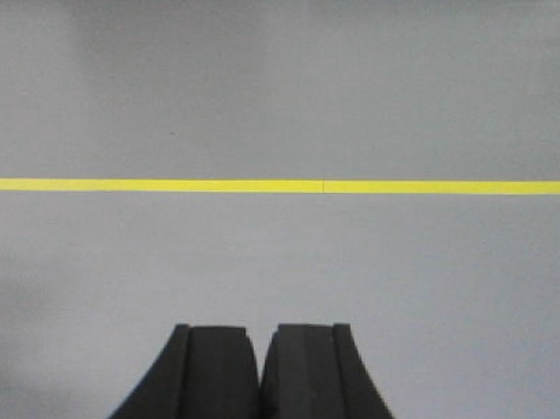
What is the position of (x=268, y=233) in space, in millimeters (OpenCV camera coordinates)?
(-27, 56, 1584)

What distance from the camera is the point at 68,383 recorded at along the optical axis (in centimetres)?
125.5

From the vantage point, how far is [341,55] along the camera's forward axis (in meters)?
2.37

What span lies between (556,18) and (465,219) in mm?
1295

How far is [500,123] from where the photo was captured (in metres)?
1.93

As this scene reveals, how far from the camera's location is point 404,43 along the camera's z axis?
241.0 centimetres

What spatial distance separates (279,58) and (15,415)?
5.073ft

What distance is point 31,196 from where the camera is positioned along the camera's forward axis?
1771 mm

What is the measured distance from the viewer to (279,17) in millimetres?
2689

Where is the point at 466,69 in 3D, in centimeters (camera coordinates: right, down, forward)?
(60.2, -45.3, 221.4)

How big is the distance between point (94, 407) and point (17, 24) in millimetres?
2122

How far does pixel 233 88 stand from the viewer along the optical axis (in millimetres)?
2208

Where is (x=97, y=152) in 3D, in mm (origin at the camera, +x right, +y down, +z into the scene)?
(-523, -164, 1937)

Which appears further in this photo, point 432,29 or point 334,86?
point 432,29

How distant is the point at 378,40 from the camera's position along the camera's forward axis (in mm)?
2447

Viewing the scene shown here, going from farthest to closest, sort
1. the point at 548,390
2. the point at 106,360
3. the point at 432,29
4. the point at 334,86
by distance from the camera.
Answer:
the point at 432,29
the point at 334,86
the point at 106,360
the point at 548,390

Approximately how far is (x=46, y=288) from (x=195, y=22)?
1.55 metres

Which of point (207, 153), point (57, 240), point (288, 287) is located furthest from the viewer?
point (207, 153)

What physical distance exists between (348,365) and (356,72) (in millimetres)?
2192

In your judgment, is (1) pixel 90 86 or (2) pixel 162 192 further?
(1) pixel 90 86

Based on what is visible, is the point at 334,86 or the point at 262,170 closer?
the point at 262,170

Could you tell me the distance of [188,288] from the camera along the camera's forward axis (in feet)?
4.75

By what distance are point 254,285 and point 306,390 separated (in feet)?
4.39
